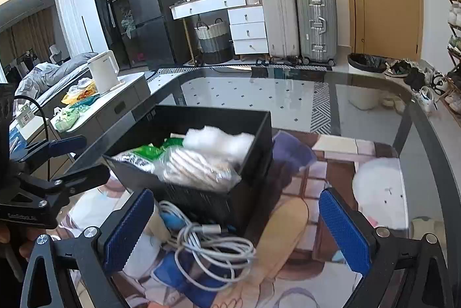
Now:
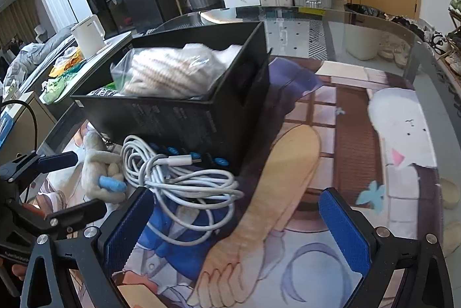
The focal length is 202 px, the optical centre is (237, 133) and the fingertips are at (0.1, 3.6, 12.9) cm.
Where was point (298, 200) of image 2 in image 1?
[287, 256]
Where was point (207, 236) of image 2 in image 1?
[228, 285]
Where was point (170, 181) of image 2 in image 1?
[202, 243]
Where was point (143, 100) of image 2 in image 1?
[177, 185]
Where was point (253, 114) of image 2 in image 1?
[257, 190]
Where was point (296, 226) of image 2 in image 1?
[284, 275]
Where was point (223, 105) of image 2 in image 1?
[237, 192]
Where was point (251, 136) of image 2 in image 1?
[254, 206]
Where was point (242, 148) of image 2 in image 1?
[246, 217]
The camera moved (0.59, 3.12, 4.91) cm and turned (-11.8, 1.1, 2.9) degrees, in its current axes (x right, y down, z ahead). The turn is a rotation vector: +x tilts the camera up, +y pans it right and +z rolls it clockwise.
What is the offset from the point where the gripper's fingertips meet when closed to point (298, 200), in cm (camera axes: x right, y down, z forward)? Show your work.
In image 1: (287, 256)
Lens distortion: too large to triangulate
Depth by eye ≈ 13.1 cm
Right of the camera ≈ 4.3 cm
Down from the camera ≈ 4.7 cm
From the fingertips = (right, down, depth) − fingertips = (4.3, 4.7, 13.1) − (0.1, 3.6, 12.9) = (4.2, 1.1, 0.2) cm
Between the fingers? maybe
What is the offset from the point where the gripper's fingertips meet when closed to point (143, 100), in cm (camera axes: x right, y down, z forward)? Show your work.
In image 1: (177, 185)
Lens distortion: too large to triangulate
Depth by eye ≈ 11.5 cm
Right of the camera ≈ -5.9 cm
Down from the camera ≈ -2.0 cm
From the fingertips = (right, down, depth) − fingertips = (-5.9, -2.0, 11.5) − (0.1, 3.6, 12.9) = (-6.0, -5.6, -1.4) cm
Between the fingers? no
